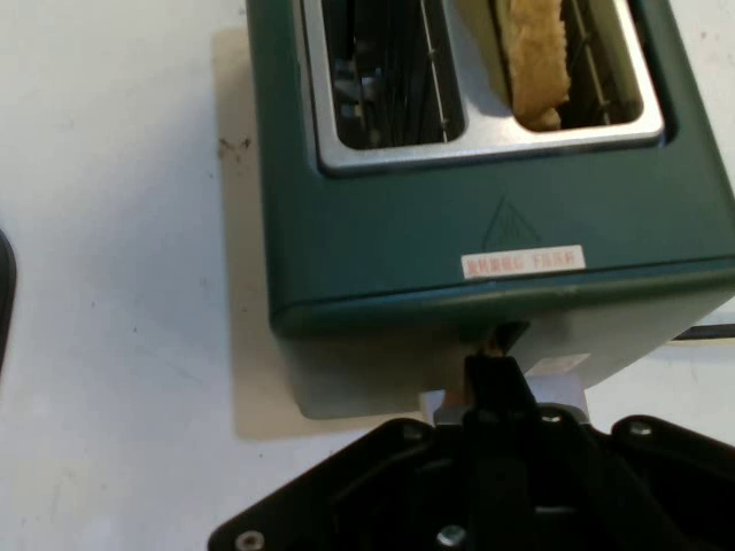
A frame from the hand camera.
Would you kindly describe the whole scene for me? A dark green toaster with a silver top frame sits on a white surface, with a piece of bread in its right slot and the left slot empty. A small white label with red writing is stuck near its top edge. Black gripper parts reach in from the bottom of the view.
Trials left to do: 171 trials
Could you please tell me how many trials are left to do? 171 trials
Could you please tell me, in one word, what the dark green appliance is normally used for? Toasting
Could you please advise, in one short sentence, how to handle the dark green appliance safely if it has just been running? Keep clear of the metal top and slots, as they may be hot.
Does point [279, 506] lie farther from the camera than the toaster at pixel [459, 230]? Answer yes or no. No
